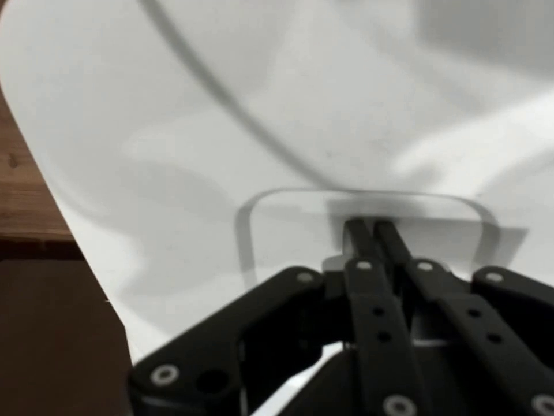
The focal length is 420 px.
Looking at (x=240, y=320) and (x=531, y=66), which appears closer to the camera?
(x=240, y=320)

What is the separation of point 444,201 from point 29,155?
98.9cm

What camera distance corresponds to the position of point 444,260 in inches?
6.76

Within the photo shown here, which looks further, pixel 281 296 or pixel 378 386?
pixel 281 296

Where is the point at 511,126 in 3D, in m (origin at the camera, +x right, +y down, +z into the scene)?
(0.079, -0.027, 0.140)

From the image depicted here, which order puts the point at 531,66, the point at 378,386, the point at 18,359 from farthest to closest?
1. the point at 18,359
2. the point at 531,66
3. the point at 378,386

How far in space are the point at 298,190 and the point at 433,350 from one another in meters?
0.083

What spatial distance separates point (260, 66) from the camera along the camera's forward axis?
139mm

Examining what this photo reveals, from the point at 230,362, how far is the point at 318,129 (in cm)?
8.7

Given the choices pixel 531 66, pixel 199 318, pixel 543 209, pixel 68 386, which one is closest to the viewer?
pixel 531 66

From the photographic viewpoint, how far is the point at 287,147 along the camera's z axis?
0.500ft

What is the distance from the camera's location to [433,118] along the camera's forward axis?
14.1cm

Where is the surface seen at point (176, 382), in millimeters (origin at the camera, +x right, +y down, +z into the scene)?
(-19, 34, 84)

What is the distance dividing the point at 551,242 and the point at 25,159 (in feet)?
3.358

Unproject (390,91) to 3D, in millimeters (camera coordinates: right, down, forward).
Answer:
(37, -38, 138)

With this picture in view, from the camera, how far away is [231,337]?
96mm

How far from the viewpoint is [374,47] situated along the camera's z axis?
0.132 m

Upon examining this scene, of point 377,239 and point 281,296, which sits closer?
point 281,296

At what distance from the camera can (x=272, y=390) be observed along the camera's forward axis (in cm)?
11.0

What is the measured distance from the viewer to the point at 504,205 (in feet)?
0.510

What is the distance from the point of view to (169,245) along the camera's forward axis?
0.600 ft

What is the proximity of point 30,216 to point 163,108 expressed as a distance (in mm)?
983

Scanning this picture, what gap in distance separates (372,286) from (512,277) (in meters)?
0.040
